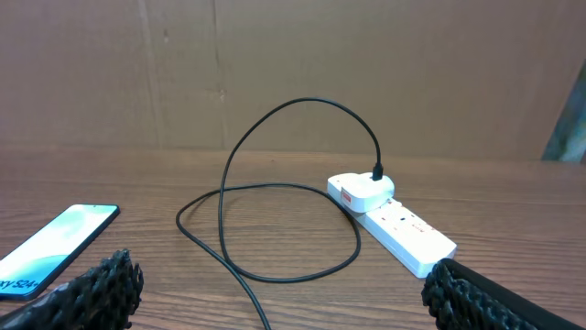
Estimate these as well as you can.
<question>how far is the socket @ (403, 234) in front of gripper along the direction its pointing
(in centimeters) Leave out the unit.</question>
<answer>21.6</answer>
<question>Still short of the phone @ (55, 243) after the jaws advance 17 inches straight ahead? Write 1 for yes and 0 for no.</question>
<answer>0</answer>
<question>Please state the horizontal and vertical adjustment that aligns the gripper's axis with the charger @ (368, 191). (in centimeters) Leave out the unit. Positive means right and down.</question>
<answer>[10.0, 12.2]</answer>
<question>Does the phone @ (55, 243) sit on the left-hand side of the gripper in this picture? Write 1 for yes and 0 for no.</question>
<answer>1</answer>
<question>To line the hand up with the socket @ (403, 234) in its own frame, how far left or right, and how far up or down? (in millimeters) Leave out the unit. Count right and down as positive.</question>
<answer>[134, 152]</answer>
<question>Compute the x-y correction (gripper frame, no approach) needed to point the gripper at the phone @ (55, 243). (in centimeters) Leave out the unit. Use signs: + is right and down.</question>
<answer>[-28.9, 16.7]</answer>
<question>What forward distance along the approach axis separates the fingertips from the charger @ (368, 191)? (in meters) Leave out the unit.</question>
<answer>0.267</answer>
